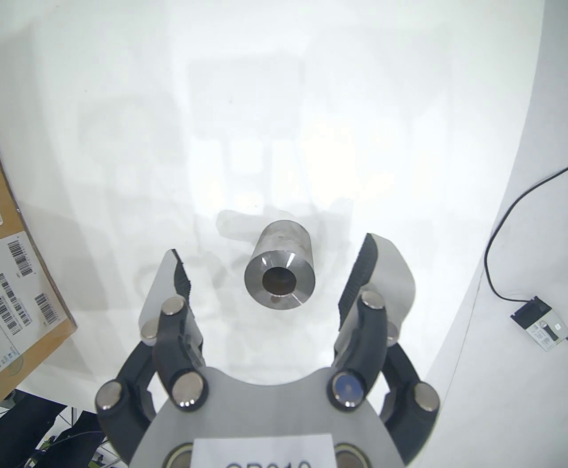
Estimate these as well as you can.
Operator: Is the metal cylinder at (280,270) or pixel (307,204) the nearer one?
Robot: the metal cylinder at (280,270)
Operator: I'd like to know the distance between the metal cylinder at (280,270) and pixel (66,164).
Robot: 7.0in
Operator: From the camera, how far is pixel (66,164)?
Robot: 6.0in
